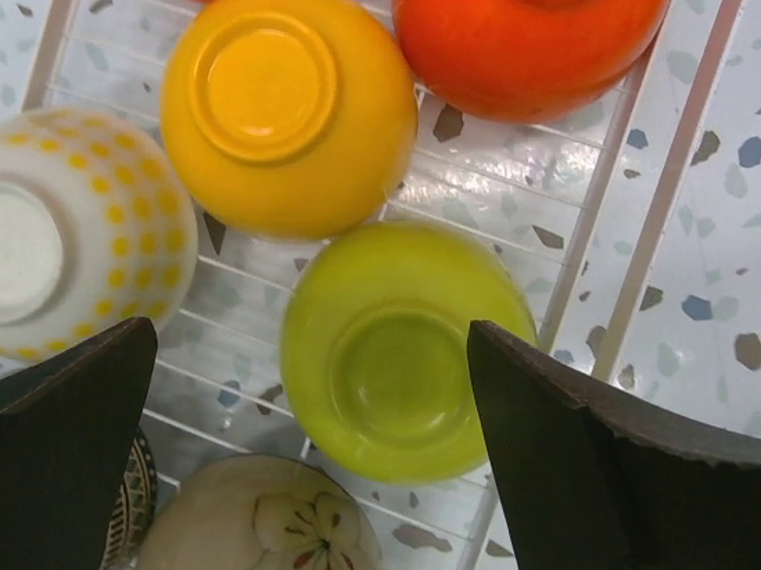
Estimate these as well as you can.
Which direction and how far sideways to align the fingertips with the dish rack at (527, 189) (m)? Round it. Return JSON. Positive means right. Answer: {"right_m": 0.10}
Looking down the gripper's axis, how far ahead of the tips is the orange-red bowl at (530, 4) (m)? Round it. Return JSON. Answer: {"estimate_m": 0.10}
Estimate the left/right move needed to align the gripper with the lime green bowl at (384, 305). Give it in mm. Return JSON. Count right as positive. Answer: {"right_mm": 23}
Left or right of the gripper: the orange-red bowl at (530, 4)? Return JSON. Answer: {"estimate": "right"}
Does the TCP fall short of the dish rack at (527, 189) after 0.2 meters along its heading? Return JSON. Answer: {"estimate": false}
